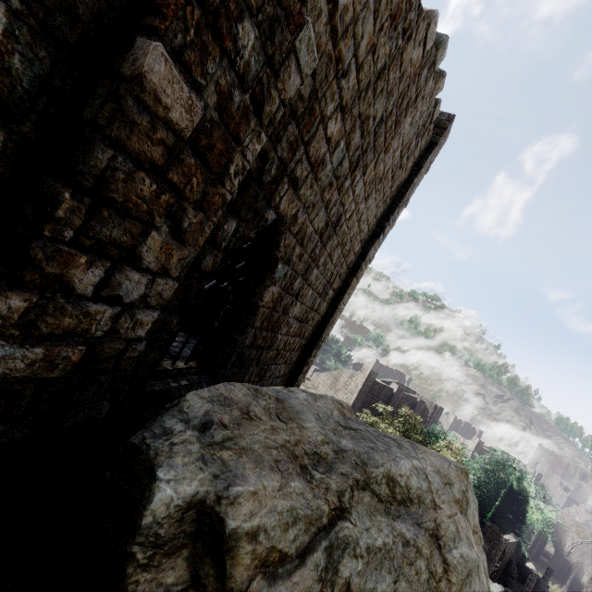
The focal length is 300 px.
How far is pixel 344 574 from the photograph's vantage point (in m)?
2.41

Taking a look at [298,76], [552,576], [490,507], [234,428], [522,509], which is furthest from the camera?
[552,576]

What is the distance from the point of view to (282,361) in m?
8.92

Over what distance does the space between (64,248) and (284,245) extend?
3.79 metres

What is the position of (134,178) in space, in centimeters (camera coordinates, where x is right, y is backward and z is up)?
(-107, -196, 78)

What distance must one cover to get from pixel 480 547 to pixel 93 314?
23.6ft

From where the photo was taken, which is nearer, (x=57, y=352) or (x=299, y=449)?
(x=57, y=352)

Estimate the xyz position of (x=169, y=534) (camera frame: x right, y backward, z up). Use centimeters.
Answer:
(-76, -179, -144)

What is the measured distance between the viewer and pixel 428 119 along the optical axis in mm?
9234

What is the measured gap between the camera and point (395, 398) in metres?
37.6

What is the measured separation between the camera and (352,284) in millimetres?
10969

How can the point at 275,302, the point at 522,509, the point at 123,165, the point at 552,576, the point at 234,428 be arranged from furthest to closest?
the point at 552,576, the point at 522,509, the point at 275,302, the point at 234,428, the point at 123,165

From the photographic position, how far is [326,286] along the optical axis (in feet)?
30.0

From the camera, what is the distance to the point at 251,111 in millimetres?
2553

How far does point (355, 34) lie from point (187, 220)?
3.53 metres

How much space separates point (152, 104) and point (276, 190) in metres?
2.46

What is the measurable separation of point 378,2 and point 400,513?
6457mm

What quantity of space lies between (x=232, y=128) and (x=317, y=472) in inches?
128

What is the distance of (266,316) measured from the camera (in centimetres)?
626

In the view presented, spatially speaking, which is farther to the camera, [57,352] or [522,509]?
[522,509]

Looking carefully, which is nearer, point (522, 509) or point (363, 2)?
point (363, 2)

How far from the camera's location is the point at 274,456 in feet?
8.45

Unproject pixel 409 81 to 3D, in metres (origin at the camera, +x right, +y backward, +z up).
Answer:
(2.44, -6.38, 4.61)
